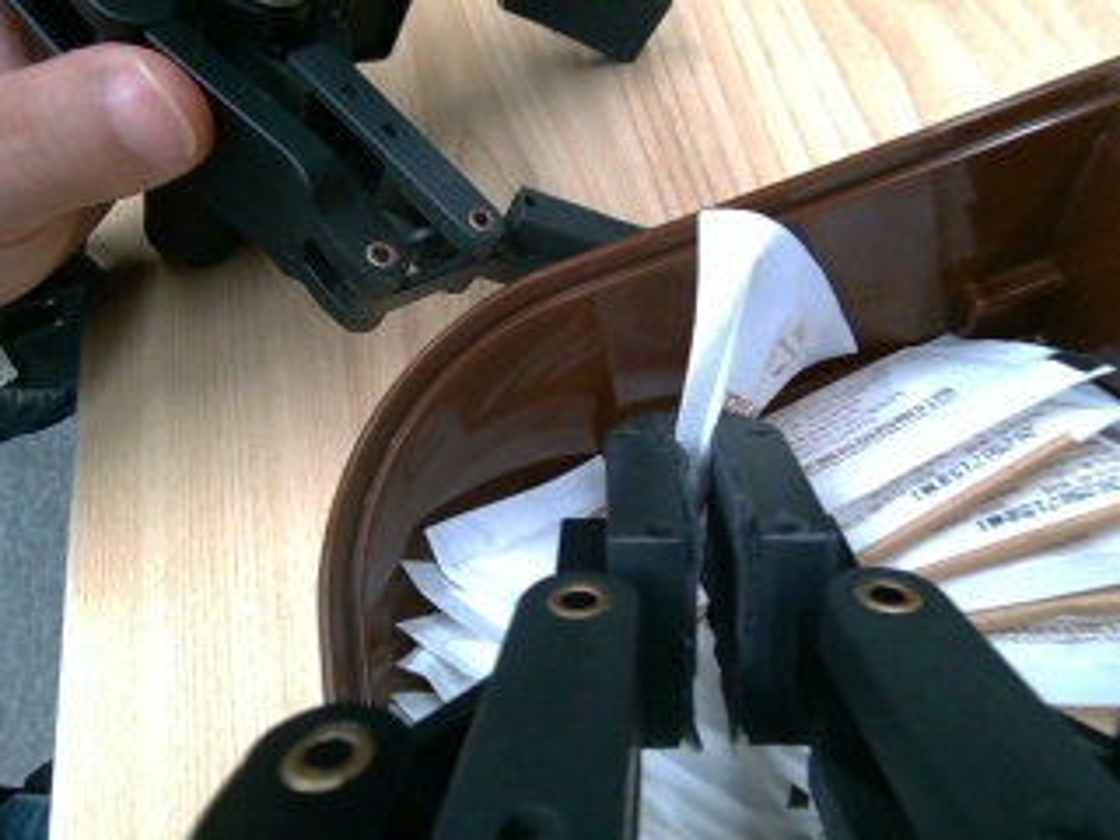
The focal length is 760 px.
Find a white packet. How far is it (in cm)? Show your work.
Pixel: (1104, 484)
Opposite edges: (1032, 477), (1054, 543)
Apparent size = sqrt((1054 - 1032)^2 + (543 - 477)^2) = 70 px
True size: about 1.0 cm
Depth = focal length * true size / apparent size = 760 * 1.0 / 70 = 10.9 cm
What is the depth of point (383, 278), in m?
0.13
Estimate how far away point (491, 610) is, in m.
0.11
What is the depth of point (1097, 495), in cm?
10.8
